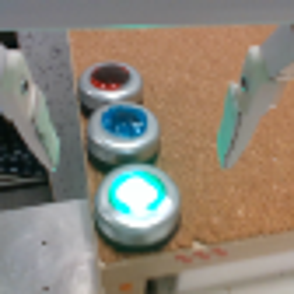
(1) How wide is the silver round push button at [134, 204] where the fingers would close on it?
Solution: 62 mm
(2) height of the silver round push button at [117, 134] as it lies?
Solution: 45 mm
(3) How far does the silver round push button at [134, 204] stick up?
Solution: 40 mm
